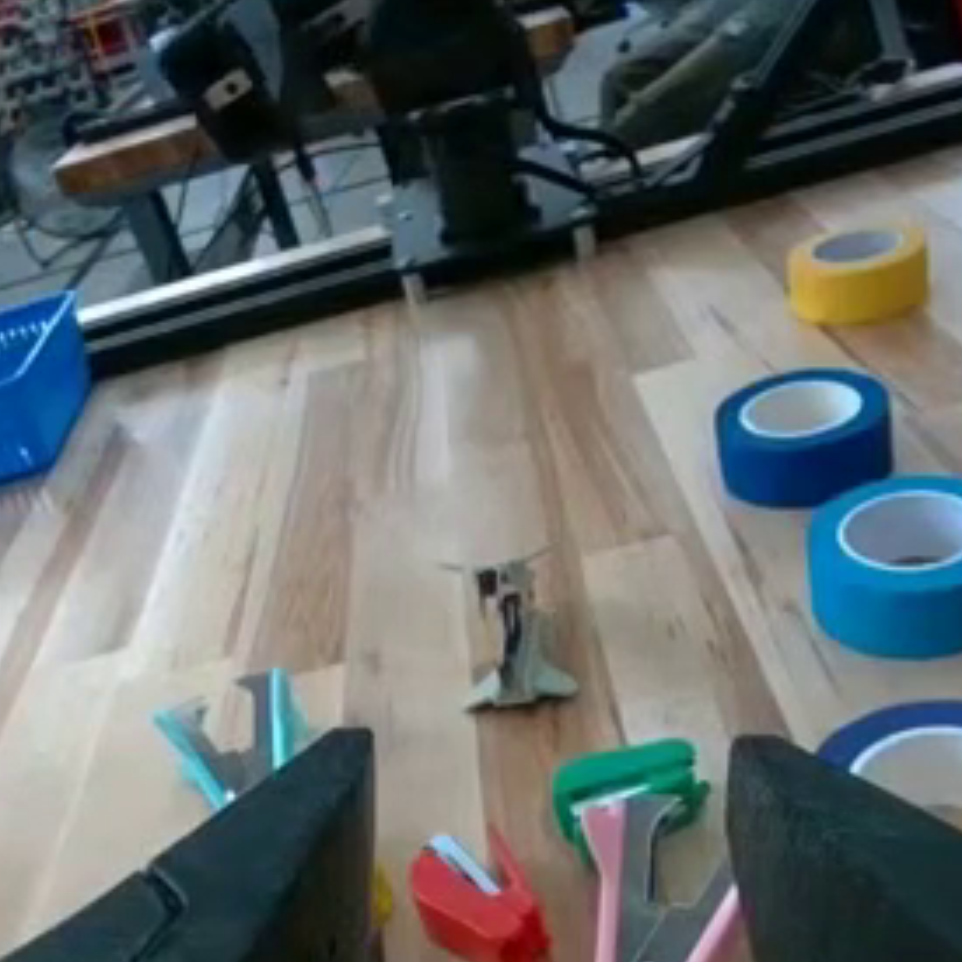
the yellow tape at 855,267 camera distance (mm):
508
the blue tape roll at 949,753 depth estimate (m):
0.267
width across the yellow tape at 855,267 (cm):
5.9
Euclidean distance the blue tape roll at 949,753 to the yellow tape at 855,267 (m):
0.311
